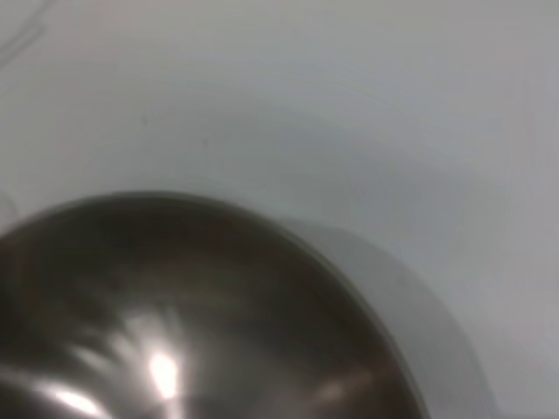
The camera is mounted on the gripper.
Query: How far does the camera sit from the white table at (349,87)? Give it in cm.
Result: 33.2
